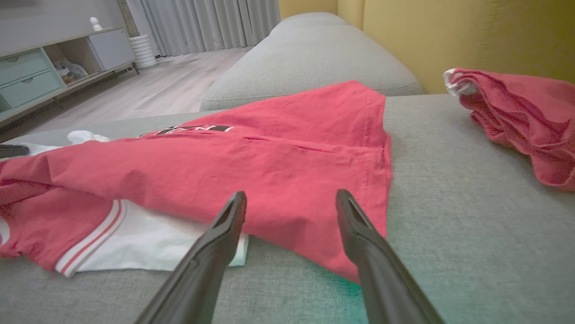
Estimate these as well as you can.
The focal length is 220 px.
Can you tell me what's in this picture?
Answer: A two-fingered gripper faces red and white clothing spread on a grey sofa seat, with a yellow sofa back, a low cabinet and grey curtains behind.
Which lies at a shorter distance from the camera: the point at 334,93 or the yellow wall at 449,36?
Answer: the point at 334,93
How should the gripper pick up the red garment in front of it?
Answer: Pinch the fabric gently at an edge and lift it slowly so it doesn't snag or drag the clothing beneath.
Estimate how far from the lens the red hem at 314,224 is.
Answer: about 0.126 meters
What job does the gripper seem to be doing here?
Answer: It seems to be handling clothes on a sofa, perhaps to fold or tidy them.
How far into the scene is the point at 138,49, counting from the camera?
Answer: about 2.608 meters
